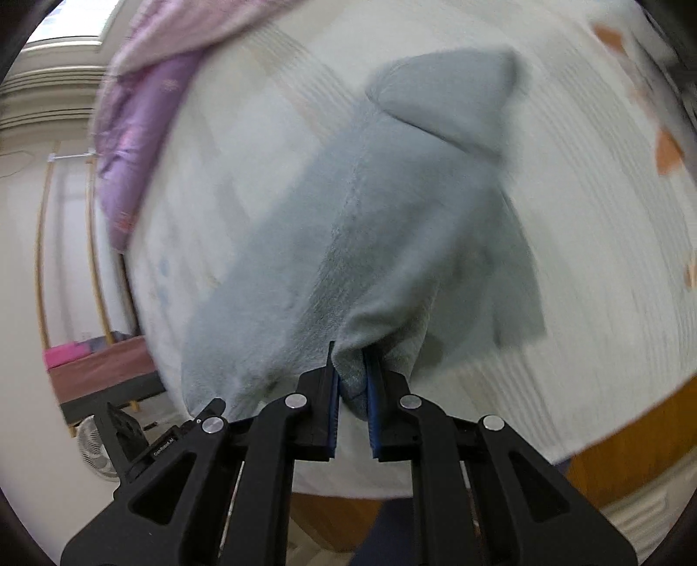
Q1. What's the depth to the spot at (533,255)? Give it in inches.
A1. 6.8 inches.

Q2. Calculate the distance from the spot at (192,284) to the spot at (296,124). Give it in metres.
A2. 0.354 metres.

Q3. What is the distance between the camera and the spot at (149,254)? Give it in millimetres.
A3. 586 millimetres.

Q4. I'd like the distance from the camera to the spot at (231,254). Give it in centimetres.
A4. 36.1 centimetres.

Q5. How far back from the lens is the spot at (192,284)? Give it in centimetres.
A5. 45.2 centimetres.

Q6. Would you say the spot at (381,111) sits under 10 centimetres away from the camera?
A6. No.

